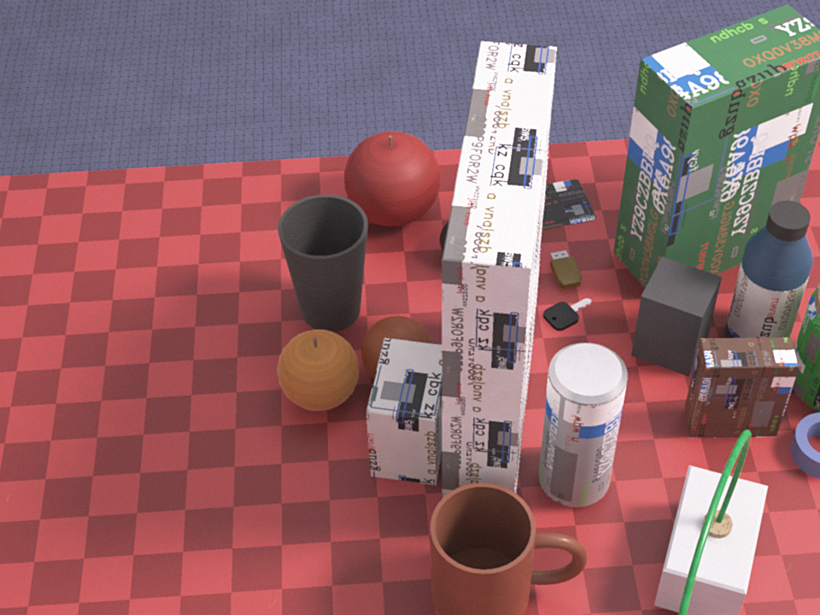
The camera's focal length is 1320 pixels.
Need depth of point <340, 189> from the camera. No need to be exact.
about 120cm
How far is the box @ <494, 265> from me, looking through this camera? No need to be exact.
about 74cm
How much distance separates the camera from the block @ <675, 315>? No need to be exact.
about 101cm
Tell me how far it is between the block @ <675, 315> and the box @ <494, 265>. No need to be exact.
about 31cm
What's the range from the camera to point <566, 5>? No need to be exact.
about 269cm
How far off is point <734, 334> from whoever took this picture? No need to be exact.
about 106cm
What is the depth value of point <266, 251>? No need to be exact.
about 115cm
